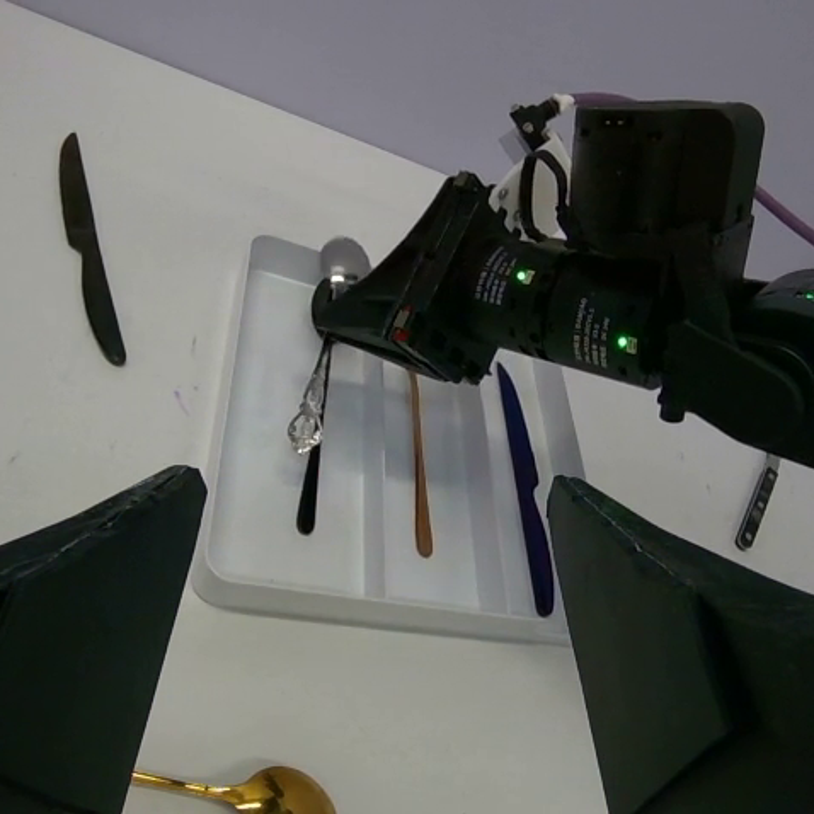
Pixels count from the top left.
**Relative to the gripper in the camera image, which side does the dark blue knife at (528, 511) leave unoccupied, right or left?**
Left

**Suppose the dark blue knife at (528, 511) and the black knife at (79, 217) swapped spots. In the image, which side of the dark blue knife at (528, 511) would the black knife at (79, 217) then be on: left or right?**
Right

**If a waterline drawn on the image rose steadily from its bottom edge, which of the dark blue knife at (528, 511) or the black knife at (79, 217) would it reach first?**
The dark blue knife

